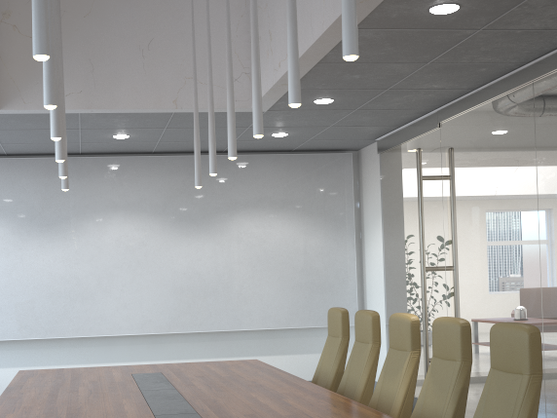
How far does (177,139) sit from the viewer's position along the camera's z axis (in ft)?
36.3

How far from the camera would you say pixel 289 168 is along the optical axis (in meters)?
12.4

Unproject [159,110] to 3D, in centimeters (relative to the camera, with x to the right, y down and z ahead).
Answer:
(-126, -103, 910)

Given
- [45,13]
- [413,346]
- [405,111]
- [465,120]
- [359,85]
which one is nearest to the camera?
[45,13]

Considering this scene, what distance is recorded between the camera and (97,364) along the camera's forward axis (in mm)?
11730

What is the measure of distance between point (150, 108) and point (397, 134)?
352 cm

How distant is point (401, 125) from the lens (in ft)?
35.5

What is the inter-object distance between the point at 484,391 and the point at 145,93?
5.34 m

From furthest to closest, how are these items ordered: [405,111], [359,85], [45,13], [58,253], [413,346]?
[58,253] > [405,111] > [359,85] > [413,346] > [45,13]

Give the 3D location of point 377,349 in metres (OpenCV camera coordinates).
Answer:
(0.77, 1.10, 6.79)

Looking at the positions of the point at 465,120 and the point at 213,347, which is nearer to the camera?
the point at 465,120

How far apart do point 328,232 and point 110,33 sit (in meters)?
4.75

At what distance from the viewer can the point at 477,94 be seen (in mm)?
8942

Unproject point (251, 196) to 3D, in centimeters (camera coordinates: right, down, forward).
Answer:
(-38, -18, 1221)

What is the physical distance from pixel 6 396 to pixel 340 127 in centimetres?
590

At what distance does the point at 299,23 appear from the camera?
23.8ft

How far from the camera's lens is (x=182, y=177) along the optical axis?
12.0 m

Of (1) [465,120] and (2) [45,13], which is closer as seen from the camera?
(2) [45,13]

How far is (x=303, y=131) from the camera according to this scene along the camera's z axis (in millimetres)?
10892

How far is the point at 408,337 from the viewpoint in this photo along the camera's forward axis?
6045mm

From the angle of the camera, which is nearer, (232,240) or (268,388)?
(268,388)

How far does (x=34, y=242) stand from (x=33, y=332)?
4.04 ft

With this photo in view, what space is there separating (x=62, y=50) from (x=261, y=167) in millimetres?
4099
